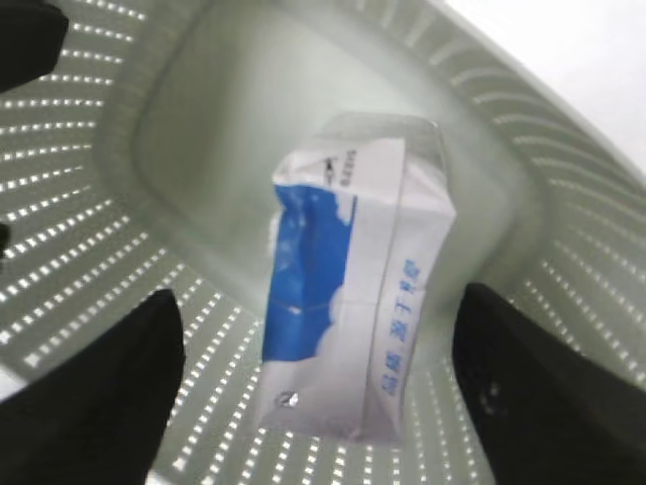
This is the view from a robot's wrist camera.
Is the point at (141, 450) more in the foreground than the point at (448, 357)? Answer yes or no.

Yes.

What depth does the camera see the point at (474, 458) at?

About 26.3 centimeters.

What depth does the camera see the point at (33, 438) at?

About 6.5 centimeters.

